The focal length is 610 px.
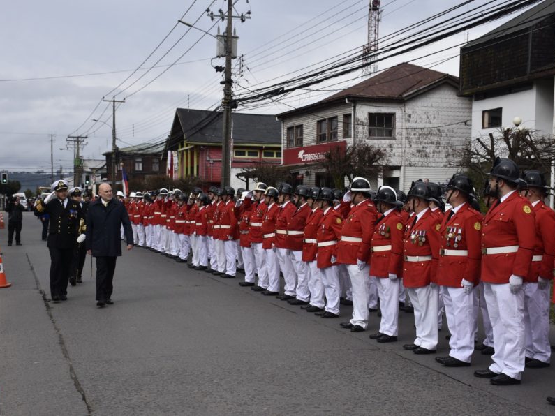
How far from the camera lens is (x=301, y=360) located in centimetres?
705

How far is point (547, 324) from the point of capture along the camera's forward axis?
23.6 feet

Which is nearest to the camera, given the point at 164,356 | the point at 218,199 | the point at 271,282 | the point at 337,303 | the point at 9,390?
the point at 9,390

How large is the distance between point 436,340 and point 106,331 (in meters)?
4.45

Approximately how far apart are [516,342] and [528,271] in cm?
73

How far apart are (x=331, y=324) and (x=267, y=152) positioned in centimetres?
4846

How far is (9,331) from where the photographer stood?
334 inches

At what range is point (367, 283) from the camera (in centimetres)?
898

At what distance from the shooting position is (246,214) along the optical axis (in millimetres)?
13706

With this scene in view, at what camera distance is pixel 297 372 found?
6.54 m

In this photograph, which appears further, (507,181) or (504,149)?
(504,149)

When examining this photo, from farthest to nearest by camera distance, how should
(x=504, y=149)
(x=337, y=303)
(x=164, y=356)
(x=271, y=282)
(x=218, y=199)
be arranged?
(x=504, y=149), (x=218, y=199), (x=271, y=282), (x=337, y=303), (x=164, y=356)

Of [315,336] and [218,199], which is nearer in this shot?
[315,336]

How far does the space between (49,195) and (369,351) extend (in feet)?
22.6

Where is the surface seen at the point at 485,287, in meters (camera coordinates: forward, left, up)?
(6.63, -2.25, -0.86)

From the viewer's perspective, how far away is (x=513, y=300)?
6.25 meters

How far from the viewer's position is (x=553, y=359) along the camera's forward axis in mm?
7435

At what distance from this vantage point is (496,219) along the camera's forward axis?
638 centimetres

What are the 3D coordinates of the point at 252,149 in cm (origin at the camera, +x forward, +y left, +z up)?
(5614, 231, 541)

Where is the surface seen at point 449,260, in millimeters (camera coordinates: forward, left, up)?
(7031, -1976, -596)

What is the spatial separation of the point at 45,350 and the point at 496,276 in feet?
17.4

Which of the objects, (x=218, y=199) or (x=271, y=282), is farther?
(x=218, y=199)

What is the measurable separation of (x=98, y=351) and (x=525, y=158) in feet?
49.5
